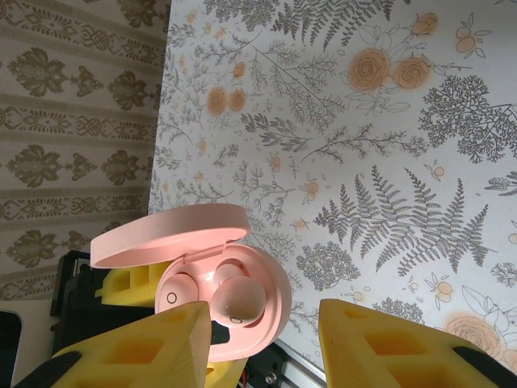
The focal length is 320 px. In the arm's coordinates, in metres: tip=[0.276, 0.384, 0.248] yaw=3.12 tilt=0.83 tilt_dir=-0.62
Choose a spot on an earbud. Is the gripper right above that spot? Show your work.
Earbud: pixel (237, 303)
Spot straight below the gripper: (444, 231)
Error right in the image ≈ -0.011 m
Error up in the image ≈ 0.001 m
Image right, in the arm's axes = (cos(yaw), sin(yaw)) = (cos(3.12), sin(3.12)) = (-1.000, 0.022)
Image up, in the arm's axes = (-sin(yaw), cos(yaw)) = (-0.022, -1.000)
Move = error right × image right + error up × image up = -0.011 × (-1.000, 0.022) + 0.001 × (-0.022, -1.000) = (0.011, -0.001) m
Goal = tip + move = (0.276, 0.384) + (0.011, -0.001) = (0.287, 0.383) m
Length of the move = √(0.011² + (-0.001)²) = 0.011 m
Lined up (within 0.02 m)? 0.011 < 0.02, so yes
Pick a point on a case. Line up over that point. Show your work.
Case: pixel (203, 248)
Spot straight below the gripper: (444, 231)
Error right in the image ≈ -0.034 m
Error up in the image ≈ 0.015 m, ignoring height (the point only appears below the landing spot because of the viewpoint)
Image right, in the arm's axes = (cos(yaw), sin(yaw)) = (cos(3.12), sin(3.12)) = (-1.000, 0.022)
Image up, in the arm's axes = (-sin(yaw), cos(yaw)) = (-0.022, -1.000)
Move = error right × image right + error up × image up = -0.034 × (-1.000, 0.022) + 0.015 × (-0.022, -1.000) = (0.034, -0.016) m
Goal = tip + move = (0.276, 0.384) + (0.034, -0.016) = (0.310, 0.368) m
Length of the move = √(0.034² + (-0.016)²) = 0.038 m
Lined up before moving (within 0.02 m)? 0.038 ≥ 0.02, so no
